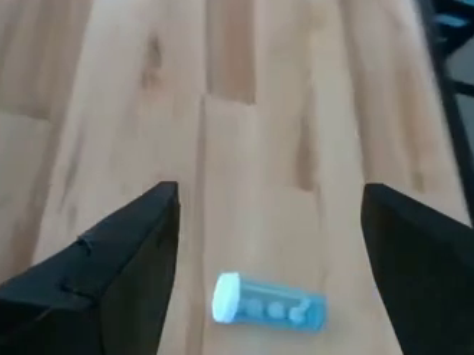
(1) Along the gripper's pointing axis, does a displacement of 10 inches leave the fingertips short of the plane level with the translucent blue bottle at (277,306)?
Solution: no
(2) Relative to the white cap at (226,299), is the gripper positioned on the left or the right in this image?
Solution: right
